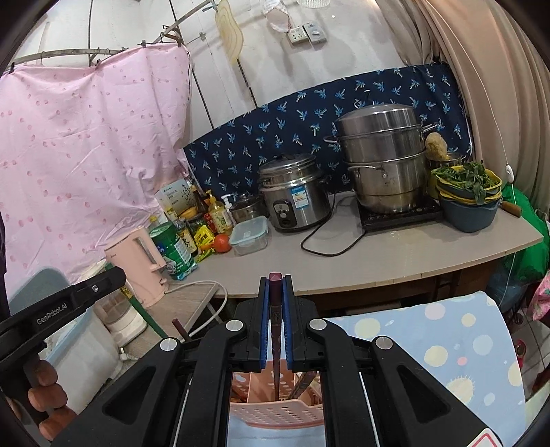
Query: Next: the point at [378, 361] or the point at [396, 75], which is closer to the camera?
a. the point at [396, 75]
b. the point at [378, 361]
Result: b.
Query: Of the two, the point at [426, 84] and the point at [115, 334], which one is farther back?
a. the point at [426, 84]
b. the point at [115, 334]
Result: a.
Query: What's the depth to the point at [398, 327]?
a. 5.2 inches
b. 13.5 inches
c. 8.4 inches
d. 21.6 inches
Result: b.
